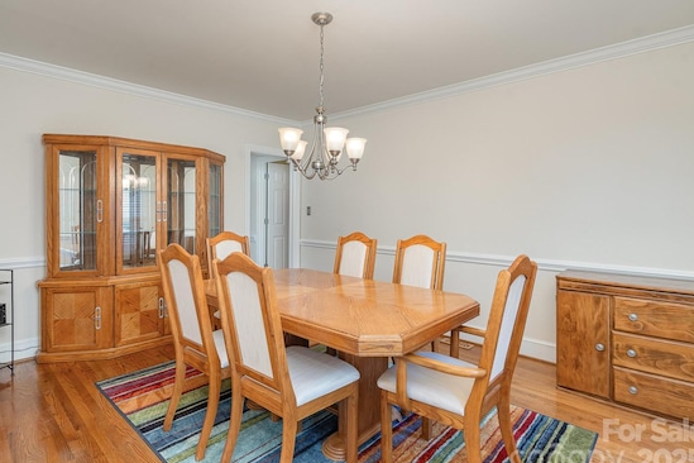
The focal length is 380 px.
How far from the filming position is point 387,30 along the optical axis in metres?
2.46

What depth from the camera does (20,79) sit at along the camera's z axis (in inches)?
113

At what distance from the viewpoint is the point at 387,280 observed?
417 cm

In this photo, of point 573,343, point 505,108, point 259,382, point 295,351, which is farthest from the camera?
point 505,108

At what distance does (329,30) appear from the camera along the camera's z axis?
8.03 feet

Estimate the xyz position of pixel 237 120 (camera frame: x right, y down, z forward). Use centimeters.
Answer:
(-129, -129, 433)

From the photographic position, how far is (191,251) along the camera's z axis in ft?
11.9

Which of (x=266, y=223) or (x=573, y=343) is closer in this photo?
(x=573, y=343)

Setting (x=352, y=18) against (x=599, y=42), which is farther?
(x=599, y=42)

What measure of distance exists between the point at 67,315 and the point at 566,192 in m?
4.10

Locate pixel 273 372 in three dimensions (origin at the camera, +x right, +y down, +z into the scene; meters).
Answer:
(-0.31, 0.58, 1.57)

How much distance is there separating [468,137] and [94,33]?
10.1ft

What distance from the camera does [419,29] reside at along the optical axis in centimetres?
246

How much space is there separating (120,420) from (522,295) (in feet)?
7.55

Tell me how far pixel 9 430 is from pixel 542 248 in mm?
3790

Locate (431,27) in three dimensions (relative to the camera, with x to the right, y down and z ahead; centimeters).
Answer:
(54, -131, 243)

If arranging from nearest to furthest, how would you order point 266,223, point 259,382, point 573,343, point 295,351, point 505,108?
1. point 259,382
2. point 295,351
3. point 573,343
4. point 505,108
5. point 266,223

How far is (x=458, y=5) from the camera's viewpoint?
218cm

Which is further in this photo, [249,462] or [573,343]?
[573,343]

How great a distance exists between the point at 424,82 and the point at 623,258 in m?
2.12

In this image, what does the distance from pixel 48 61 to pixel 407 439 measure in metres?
3.76

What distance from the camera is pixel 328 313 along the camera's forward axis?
72.3 inches

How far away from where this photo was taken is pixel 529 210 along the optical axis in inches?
128
